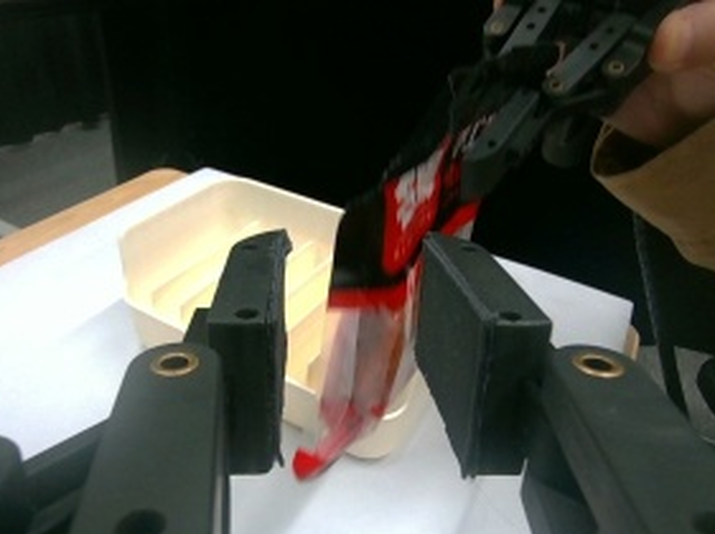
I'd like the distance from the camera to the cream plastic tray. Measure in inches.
17.1 inches
